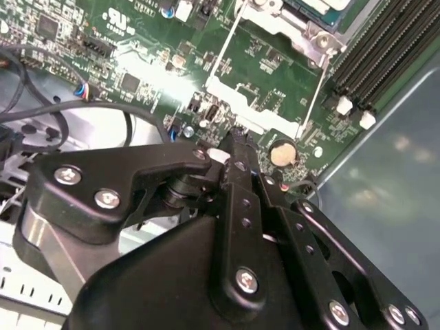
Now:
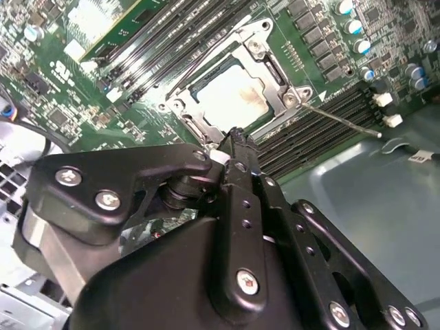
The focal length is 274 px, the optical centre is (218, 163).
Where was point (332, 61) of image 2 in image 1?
out of view
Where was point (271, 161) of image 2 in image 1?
[405, 29]
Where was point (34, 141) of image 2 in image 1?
[115, 130]
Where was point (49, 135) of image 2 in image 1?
[127, 108]
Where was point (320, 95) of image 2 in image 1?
out of view
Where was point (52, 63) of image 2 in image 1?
[105, 14]
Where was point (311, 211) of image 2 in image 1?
on the gripper
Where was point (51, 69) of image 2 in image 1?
[106, 22]
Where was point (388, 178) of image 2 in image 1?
out of view
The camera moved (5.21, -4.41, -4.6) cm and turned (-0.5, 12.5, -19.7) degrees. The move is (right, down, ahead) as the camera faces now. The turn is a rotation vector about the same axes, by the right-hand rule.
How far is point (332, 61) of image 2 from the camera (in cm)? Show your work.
Same point in image 1: out of view, so can't triangulate
Depth ~ 18.4 cm
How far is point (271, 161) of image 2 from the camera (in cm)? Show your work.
Same point in image 1: (405, 29)
Lens distortion: small
Without the rotation = (405, 29) rotated by (0.5, -12.5, 19.7) degrees = (358, 96)
Shift in x = 358 - 271 = 87 px
Pixels from centre = 358 - 218 = 140 px
Depth = (focal length * move right - pixels from centre * move ahead) / shift = (274 * 5.21 - 140 * (-4.6)) / 87 = (1427.54 - (-644)) / 87 = 2071.54 / 87 = 23.8 cm
